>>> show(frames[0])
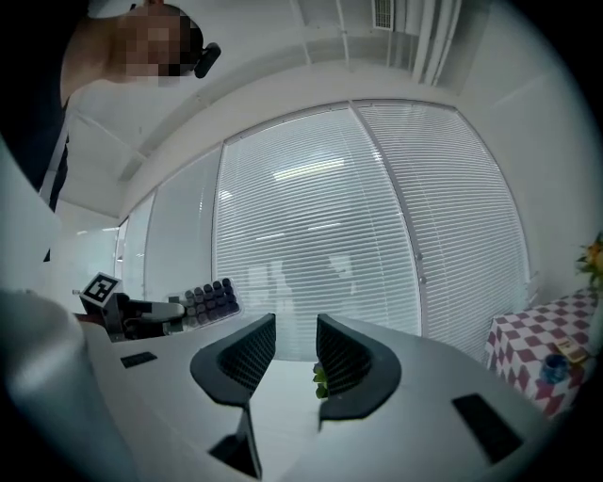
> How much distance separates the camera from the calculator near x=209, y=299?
Approximately 0.233 m.
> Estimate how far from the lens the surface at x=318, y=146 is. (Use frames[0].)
Approximately 0.759 m.
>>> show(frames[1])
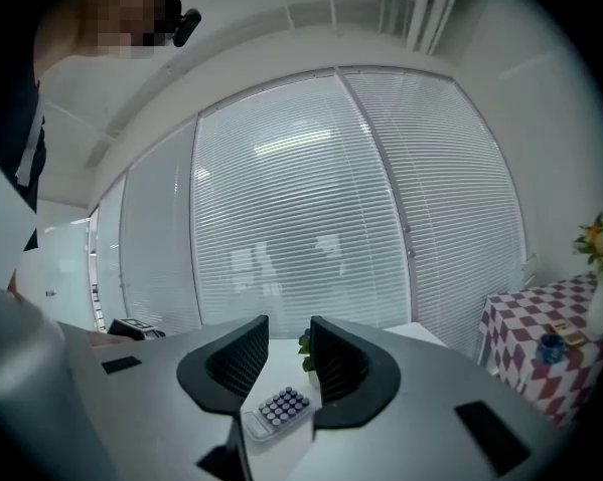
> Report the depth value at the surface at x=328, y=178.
Approximately 0.670 m.
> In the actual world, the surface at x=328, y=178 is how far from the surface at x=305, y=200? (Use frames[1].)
Approximately 0.148 m.
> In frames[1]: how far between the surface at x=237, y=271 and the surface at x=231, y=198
Approximately 0.373 m.
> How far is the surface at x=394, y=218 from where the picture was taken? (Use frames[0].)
Approximately 0.596 m.
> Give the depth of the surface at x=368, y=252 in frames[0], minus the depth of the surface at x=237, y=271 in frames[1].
-0.094 m.
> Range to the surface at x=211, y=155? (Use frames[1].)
Approximately 0.767 m.
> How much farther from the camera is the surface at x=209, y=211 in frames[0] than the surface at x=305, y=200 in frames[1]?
0.173 m.
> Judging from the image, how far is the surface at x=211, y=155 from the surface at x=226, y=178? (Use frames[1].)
Approximately 0.226 m.
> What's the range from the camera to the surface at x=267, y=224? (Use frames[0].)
Approximately 0.738 m.
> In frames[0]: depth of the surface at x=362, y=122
Approximately 0.717 m.
